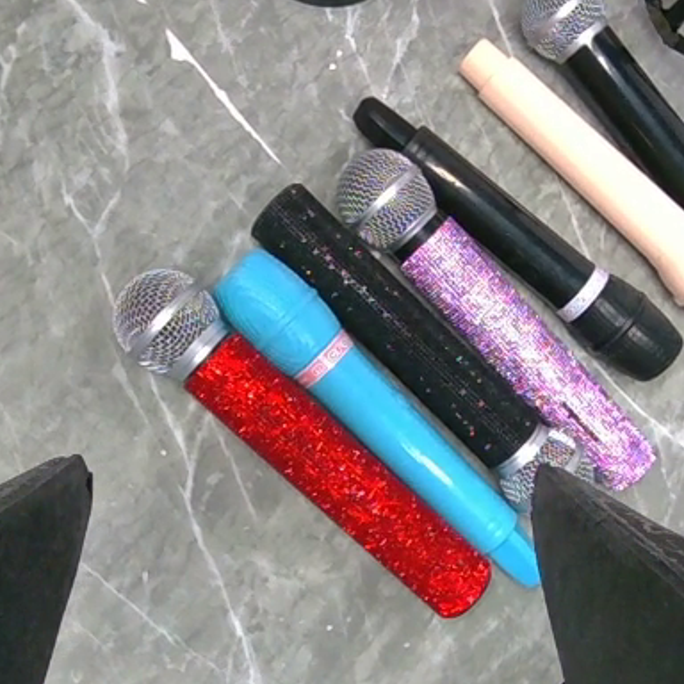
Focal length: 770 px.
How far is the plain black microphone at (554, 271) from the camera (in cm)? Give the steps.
Physical size ~ 23.6 cm
Endpoints: (355, 112), (669, 364)
Apparent size = sqrt((669 - 355)**2 + (364 - 112)**2) = 403 px
Distance = focal length * physical size / apparent size = 770 * 23.6 / 403 = 45.1 cm
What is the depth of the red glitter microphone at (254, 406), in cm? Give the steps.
Physical size ~ 23.3 cm
Endpoints: (129, 286), (465, 609)
Apparent size = sqrt((465 - 129)**2 + (609 - 286)**2) = 466 px
Distance = focal length * physical size / apparent size = 770 * 23.3 / 466 = 38.5 cm
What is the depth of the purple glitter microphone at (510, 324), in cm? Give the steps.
Physical size ~ 24.0 cm
Endpoints: (349, 163), (650, 464)
Apparent size = sqrt((650 - 349)**2 + (464 - 163)**2) = 426 px
Distance = focal length * physical size / apparent size = 770 * 24.0 / 426 = 43.4 cm
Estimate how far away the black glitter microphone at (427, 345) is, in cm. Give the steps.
Physical size ~ 4.0 cm
Endpoints: (396, 377), (448, 325)
Apparent size = sqrt((448 - 396)**2 + (377 - 325)**2) = 74 px
Distance = focal length * physical size / apparent size = 770 * 4.0 / 74 = 41.6 cm
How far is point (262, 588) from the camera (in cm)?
39.9
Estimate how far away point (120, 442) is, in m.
0.393
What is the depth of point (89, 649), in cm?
37.2
